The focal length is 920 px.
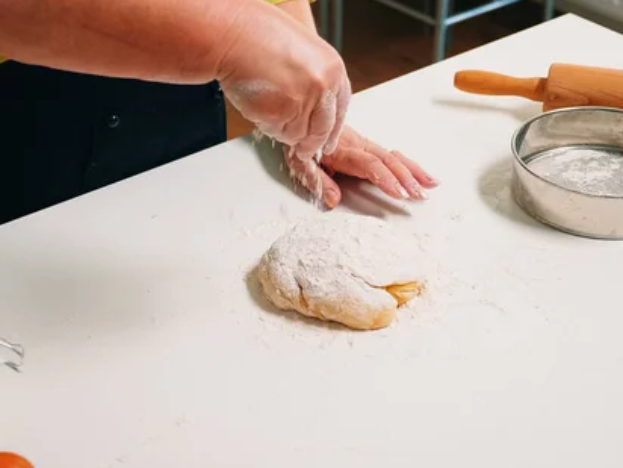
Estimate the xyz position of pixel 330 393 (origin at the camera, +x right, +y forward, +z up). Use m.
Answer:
(0.02, 0.74, -0.13)

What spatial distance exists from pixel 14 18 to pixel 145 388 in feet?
0.99

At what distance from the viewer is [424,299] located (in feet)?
2.75

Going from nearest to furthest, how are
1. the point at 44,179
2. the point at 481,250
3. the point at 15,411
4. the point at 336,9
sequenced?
the point at 15,411
the point at 481,250
the point at 44,179
the point at 336,9

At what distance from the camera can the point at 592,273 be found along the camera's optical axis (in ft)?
2.86

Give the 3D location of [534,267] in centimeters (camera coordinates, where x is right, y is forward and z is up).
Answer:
(21, 88, -3)

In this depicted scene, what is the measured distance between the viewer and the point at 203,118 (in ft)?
3.84

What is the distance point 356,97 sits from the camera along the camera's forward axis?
1173mm

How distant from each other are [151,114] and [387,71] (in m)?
1.68

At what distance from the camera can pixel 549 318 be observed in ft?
2.66

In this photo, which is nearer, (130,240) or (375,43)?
(130,240)

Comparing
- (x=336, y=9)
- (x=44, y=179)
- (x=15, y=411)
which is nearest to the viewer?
(x=15, y=411)

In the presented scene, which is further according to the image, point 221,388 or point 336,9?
point 336,9

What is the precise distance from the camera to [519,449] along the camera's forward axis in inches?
27.0

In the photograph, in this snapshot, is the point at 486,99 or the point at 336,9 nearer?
the point at 486,99

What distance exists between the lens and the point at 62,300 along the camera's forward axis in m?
0.83

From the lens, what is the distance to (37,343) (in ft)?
2.58

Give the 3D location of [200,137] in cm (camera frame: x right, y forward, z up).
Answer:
(-14, 118, 12)

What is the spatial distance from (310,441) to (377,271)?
7.3 inches

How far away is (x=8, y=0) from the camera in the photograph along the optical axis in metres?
0.64

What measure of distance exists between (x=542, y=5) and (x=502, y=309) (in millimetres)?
2361

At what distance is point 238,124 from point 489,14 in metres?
1.07

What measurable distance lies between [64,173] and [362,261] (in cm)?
43
